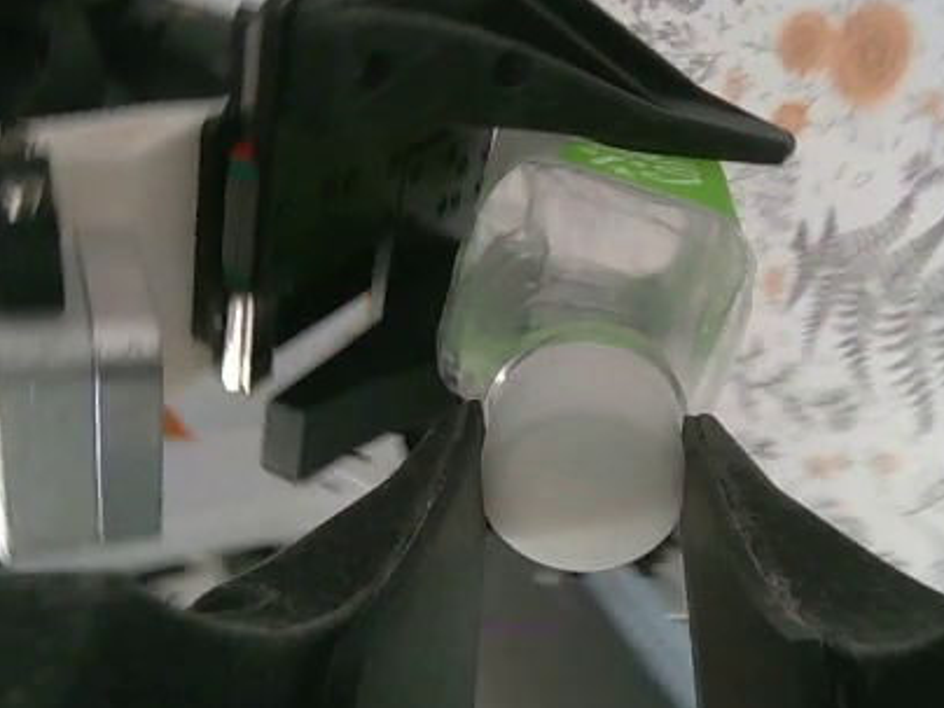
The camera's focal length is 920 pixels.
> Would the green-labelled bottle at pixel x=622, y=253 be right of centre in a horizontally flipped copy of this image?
no
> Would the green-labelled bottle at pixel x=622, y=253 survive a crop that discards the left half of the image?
yes
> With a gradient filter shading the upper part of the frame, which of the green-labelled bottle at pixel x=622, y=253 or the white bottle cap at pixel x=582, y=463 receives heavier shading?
the green-labelled bottle
